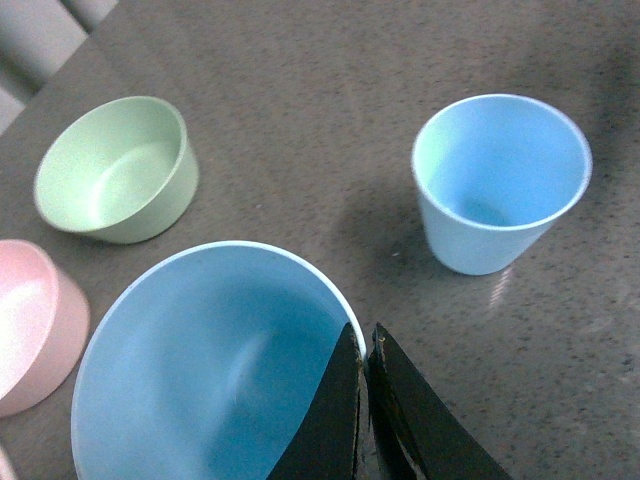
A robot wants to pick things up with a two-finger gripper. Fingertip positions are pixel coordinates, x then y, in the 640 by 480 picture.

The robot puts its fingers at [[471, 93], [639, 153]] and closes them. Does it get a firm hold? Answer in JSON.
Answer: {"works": false, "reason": "misses"}

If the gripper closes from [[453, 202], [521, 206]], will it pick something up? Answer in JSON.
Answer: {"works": false, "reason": "misses"}

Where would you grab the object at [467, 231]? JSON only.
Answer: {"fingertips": [[401, 174], [584, 214]]}

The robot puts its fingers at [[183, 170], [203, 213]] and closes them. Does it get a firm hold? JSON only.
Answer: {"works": false, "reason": "slips"}

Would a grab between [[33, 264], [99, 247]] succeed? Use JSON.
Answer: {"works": false, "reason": "finger_hits_object"}

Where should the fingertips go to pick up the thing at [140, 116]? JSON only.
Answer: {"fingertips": [[158, 160], [199, 123]]}

